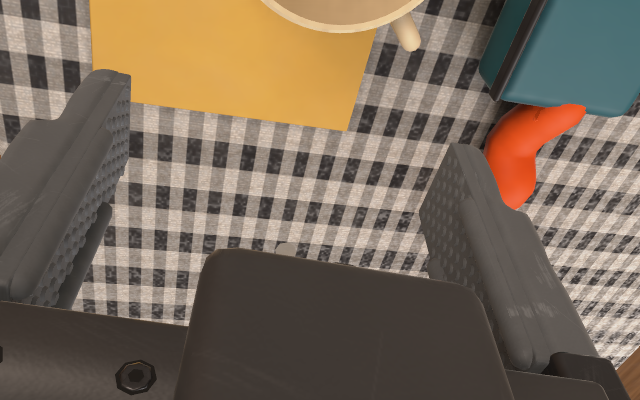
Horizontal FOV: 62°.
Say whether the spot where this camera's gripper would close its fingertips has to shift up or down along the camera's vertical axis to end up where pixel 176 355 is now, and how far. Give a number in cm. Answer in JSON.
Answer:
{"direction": "down", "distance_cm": 3.5}

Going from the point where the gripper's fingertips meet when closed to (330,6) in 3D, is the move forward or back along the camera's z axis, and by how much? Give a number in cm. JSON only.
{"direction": "forward", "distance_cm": 11.8}

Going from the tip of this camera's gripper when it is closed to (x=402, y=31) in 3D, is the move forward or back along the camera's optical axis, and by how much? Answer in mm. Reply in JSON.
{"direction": "forward", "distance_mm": 120}

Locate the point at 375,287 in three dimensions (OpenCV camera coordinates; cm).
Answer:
(0.6, 0.9, 5.6)

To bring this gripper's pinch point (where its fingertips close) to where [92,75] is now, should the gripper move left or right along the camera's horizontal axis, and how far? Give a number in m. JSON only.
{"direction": "left", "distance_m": 0.049}

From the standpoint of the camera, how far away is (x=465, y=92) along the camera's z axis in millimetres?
416

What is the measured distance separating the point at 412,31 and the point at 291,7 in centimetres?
6.6

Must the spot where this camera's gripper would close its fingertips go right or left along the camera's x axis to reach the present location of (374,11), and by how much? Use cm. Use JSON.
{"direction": "right", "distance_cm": 3.6}

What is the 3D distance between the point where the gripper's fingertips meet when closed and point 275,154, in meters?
0.281

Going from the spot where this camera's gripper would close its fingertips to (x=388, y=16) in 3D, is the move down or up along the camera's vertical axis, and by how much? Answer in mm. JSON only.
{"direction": "up", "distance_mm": 74}

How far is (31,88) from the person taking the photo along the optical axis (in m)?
0.379

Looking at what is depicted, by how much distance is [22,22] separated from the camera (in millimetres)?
349

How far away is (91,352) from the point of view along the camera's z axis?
0.066 metres

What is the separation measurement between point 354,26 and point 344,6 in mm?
24

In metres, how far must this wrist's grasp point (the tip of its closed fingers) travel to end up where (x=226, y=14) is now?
0.232

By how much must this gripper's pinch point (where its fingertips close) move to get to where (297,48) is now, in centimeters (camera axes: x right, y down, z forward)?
(-0.7, -9.2, 21.8)

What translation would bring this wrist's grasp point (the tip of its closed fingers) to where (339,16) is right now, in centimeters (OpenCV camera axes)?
(1.9, -7.7, 10.9)

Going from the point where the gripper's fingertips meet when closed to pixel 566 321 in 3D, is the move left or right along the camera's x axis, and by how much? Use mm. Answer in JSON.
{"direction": "right", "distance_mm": 58}

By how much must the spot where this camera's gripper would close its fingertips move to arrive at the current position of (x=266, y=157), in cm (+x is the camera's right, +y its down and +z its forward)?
(-3.5, -2.0, 28.0)

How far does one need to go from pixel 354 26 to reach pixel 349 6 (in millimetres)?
23
